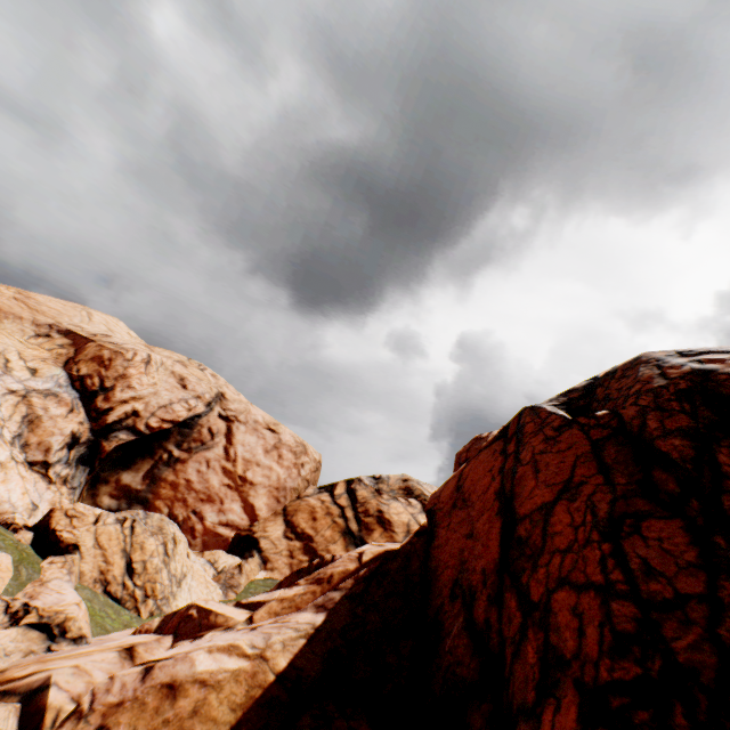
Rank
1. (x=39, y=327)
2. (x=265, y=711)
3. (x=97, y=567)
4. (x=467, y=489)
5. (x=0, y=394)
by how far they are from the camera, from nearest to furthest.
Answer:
(x=265, y=711) → (x=467, y=489) → (x=97, y=567) → (x=0, y=394) → (x=39, y=327)

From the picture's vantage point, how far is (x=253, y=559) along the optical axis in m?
32.0

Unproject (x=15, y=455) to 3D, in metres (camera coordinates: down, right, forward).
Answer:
(6.43, -24.80, 25.89)

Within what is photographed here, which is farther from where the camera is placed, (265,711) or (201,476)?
(201,476)

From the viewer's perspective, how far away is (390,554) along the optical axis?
13531 millimetres

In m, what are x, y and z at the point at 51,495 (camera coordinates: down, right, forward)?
(9.64, -23.12, 26.95)

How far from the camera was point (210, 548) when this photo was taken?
3422cm

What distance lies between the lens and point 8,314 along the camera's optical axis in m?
34.8

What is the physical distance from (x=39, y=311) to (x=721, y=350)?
51.8 m

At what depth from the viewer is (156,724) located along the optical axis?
26.5ft

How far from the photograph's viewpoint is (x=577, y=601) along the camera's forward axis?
7309 mm

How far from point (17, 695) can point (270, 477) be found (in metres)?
29.5

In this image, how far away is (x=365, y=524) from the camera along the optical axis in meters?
36.2

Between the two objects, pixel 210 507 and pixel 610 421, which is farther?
pixel 210 507

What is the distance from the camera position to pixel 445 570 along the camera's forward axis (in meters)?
12.1

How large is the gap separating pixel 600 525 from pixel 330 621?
823 cm

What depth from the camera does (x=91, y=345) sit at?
111 ft

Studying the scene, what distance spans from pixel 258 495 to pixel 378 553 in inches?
969

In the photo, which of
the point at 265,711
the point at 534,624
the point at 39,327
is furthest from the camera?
the point at 39,327

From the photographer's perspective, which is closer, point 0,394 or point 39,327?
point 0,394

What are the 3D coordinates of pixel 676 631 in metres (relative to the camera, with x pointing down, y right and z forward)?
(4.41, 5.16, 6.04)

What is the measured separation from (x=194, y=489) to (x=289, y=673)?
2978cm

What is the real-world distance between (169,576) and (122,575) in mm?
2898
